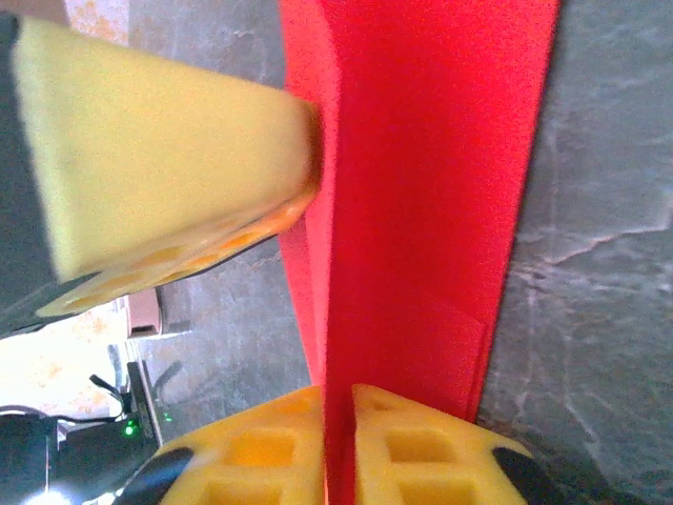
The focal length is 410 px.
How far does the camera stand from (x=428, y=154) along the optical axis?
8.1 cm

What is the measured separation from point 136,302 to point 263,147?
30.0 centimetres

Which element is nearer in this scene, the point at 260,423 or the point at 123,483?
the point at 260,423

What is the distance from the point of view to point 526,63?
67mm

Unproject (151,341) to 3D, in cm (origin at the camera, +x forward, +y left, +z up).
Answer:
(36.7, 16.9, -8.3)

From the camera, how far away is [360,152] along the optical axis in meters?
0.090

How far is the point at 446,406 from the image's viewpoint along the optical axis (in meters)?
0.081

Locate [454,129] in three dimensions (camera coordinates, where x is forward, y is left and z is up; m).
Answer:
(0.077, -0.022, 0.022)

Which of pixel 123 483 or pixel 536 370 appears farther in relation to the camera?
pixel 123 483

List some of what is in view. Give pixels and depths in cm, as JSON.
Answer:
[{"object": "folded paper", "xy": [420, 189], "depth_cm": 8.3}]

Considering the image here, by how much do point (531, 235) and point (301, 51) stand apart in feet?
0.298

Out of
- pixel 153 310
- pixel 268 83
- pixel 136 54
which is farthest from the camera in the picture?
pixel 153 310

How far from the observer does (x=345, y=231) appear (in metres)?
0.091

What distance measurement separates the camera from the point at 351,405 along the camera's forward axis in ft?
0.276

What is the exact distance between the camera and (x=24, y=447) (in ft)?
1.070

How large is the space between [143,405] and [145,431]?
0.106 feet

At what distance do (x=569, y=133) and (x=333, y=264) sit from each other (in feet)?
0.169

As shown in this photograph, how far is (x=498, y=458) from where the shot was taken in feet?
0.200
